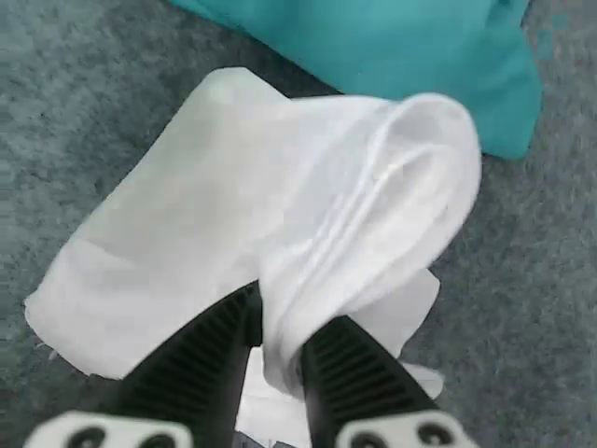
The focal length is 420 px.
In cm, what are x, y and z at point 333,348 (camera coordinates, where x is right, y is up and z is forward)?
(0.6, -3.0, 10.3)

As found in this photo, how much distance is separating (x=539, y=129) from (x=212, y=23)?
18.9 centimetres

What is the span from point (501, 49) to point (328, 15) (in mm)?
81

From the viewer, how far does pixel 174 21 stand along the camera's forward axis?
213 mm

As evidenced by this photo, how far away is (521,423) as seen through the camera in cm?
25.0

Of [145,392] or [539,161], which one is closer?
[145,392]

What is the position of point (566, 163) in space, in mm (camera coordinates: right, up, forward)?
(150, 35, 244)

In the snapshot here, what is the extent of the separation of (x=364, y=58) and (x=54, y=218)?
171 mm

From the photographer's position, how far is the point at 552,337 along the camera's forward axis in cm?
24.9

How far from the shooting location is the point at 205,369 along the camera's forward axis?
0.302 ft

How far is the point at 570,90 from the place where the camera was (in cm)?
24.2

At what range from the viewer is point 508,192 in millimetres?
241

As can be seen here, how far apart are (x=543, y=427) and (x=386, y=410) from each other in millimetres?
227

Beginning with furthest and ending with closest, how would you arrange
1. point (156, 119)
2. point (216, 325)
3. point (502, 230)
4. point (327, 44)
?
point (502, 230)
point (156, 119)
point (327, 44)
point (216, 325)

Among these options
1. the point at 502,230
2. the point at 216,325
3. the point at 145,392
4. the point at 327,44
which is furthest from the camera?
the point at 502,230

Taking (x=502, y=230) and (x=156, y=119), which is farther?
(x=502, y=230)

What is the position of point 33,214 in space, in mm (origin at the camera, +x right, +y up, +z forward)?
(-137, 5, 211)

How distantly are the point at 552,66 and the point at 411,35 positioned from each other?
110 mm

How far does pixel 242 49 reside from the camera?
21.8cm

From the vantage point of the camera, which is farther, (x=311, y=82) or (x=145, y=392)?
(x=311, y=82)

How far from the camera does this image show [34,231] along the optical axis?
211 millimetres

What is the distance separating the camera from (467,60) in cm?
19.3

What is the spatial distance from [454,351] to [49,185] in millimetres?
234
